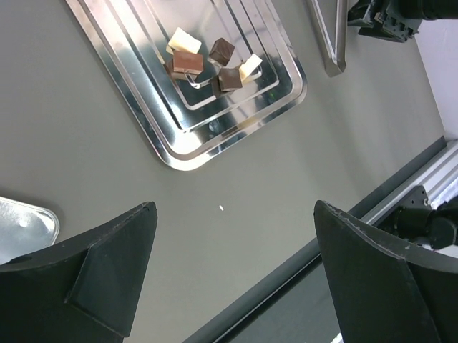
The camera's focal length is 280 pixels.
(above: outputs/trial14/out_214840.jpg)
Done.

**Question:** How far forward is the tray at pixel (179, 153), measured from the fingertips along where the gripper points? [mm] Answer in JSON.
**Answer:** {"result_mm": 155}

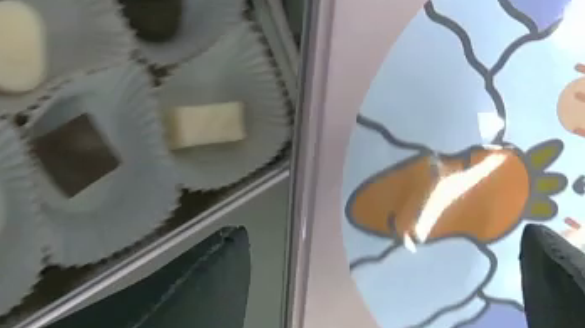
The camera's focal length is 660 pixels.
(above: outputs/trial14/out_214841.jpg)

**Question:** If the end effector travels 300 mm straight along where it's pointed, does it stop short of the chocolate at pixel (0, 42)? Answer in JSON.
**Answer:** {"result": false}

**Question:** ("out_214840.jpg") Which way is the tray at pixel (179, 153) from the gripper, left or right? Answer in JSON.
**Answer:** {"result": "left"}

